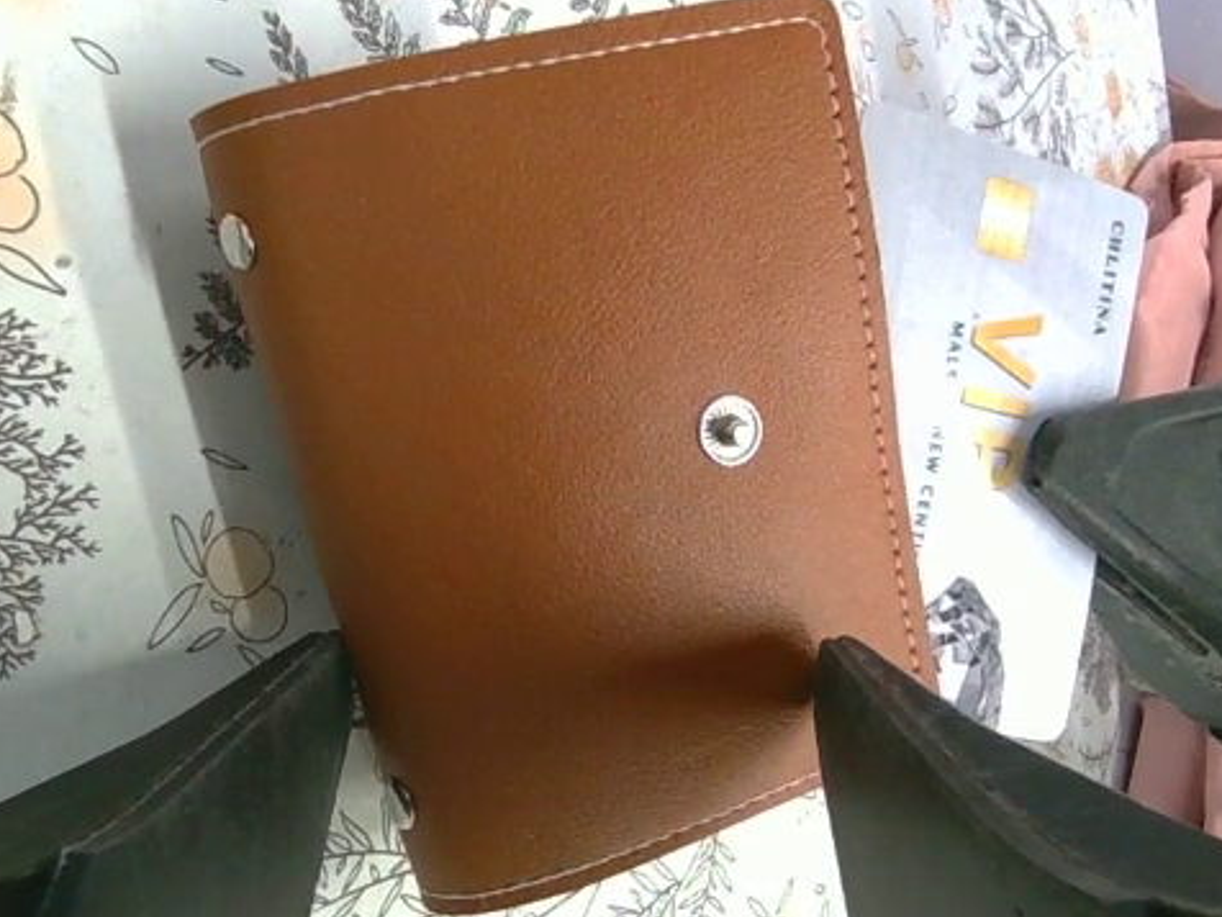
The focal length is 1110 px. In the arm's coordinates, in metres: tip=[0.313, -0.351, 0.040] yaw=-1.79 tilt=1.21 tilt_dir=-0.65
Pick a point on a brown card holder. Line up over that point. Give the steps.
Brown card holder: at (553, 247)
Spot straight below the gripper: (585, 656)
Offset right in the picture: about -0.022 m
Offset up in the picture: about 0.048 m
Picture right, in the arm's axes = (cos(yaw), sin(yaw)) = (cos(-1.79), sin(-1.79)) = (-0.217, -0.976)
Picture up, in the arm's axes = (-sin(yaw), cos(yaw)) = (0.976, -0.217)
Move = offset right * picture right + offset up * picture up = -0.022 * (-0.217, -0.976) + 0.048 * (0.976, -0.217) = (0.052, 0.011) m
New position = tip + move = (0.313, -0.351) + (0.052, 0.011) = (0.365, -0.340) m
Distance to move = sqrt(0.052^2 + 0.011^2) = 0.053 m
Lined up before the move (within 0.02 m)? 0.053 >= 0.02, so no
